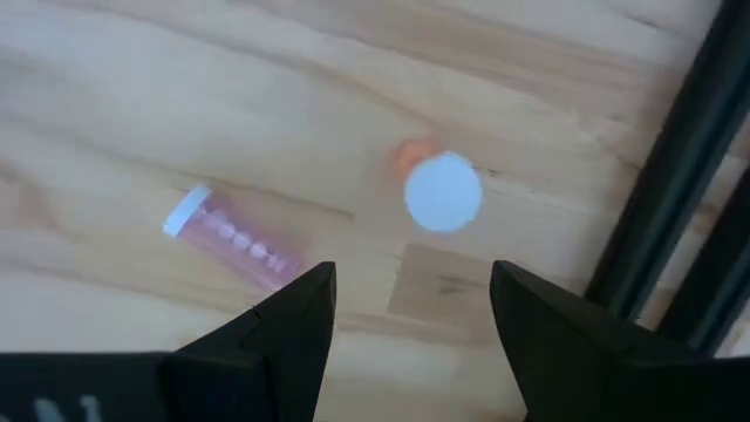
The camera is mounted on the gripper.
jaw alignment to the black frame rail: right: 0.129 metres, up: 0.019 metres
jaw alignment to the white cap: right: 0.010 metres, up: 0.018 metres
the pink bottle left/right of gripper: left
TCP approach distance the pink bottle: 0.082 metres
range to the black frame rail: 0.179 metres
the white cap depth along approach from the jaw tips: 0.027 metres
